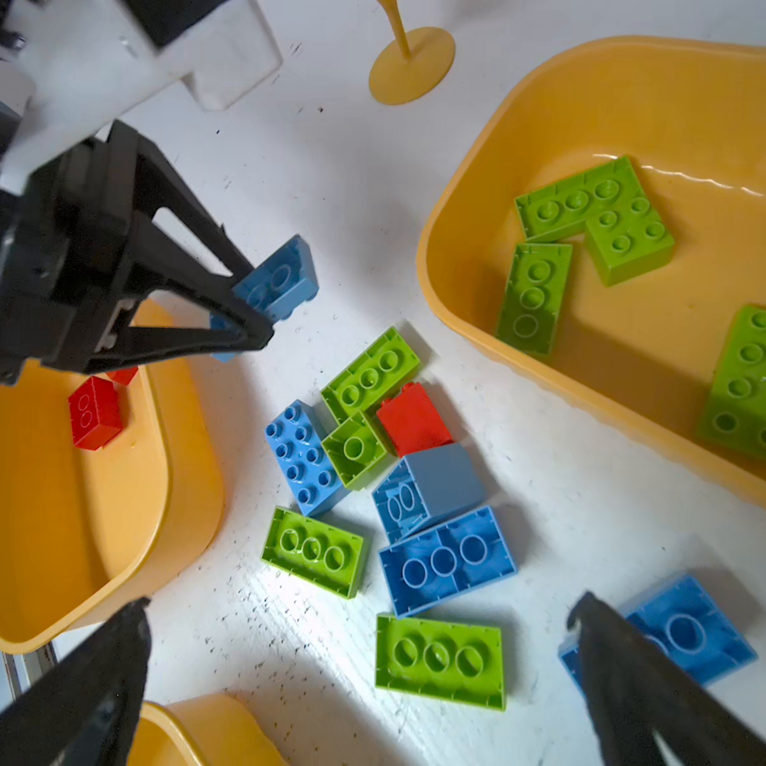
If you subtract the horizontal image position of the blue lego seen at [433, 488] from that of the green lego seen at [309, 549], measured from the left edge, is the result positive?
no
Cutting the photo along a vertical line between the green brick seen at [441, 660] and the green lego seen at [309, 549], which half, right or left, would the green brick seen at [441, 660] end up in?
right
